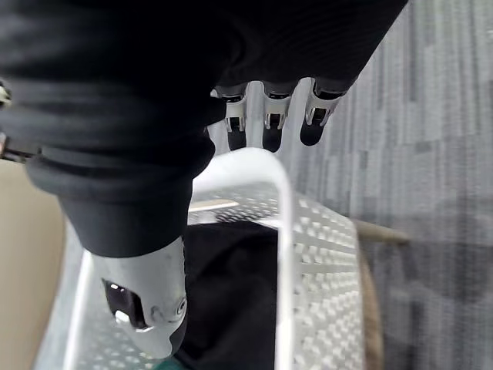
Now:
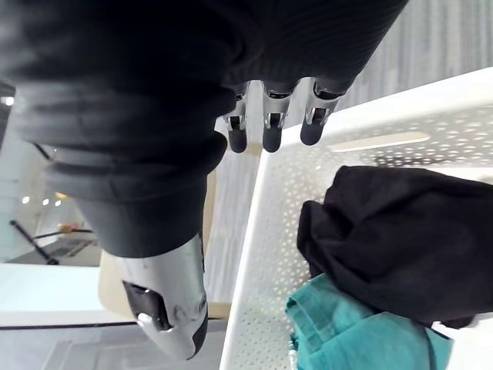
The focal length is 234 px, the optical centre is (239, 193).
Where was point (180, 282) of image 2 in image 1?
on the gripper
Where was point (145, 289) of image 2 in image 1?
on the gripper
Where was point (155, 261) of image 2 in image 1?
on the gripper
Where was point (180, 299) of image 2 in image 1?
on the gripper
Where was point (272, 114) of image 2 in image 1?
on the gripper
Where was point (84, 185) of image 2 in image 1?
on the gripper
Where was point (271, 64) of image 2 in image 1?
on the gripper
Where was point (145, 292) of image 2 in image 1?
on the gripper
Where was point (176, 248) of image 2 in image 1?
on the gripper
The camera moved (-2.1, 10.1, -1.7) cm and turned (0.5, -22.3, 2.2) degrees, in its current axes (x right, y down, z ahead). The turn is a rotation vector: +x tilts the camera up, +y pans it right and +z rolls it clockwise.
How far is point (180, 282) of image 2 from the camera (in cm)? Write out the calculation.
Match in image 1: it moves with the camera, so can't triangulate
Estimated depth ≈ 7.1 cm
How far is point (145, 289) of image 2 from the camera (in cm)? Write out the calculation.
Match in image 1: it moves with the camera, so can't triangulate
Estimated depth ≈ 6.9 cm
